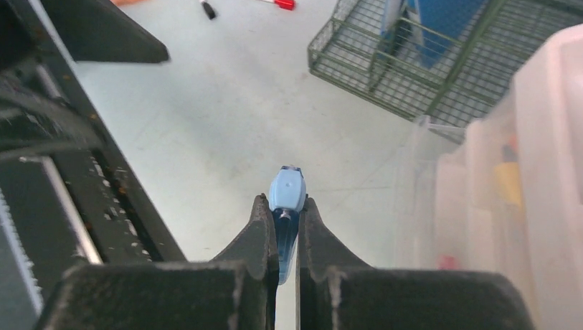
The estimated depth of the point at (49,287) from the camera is 348 millimetres.
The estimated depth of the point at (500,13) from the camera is 471 millimetres.
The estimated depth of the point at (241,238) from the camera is 93 millimetres.
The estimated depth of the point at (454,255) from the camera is 268 millimetres.
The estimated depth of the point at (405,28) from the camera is 386 millimetres.
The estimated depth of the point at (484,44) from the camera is 446 millimetres.
